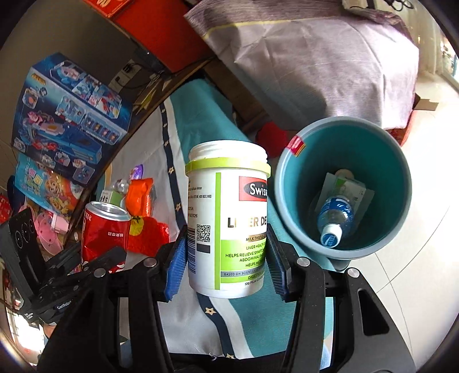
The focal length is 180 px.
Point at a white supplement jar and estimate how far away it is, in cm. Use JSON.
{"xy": [228, 172], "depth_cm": 8.8}
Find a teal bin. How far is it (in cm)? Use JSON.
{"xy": [337, 143], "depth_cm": 29.6}
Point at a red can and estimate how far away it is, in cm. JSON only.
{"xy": [106, 222], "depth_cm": 14.1}
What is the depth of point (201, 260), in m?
0.086
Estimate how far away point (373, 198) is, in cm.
30.1
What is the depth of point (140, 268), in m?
0.070
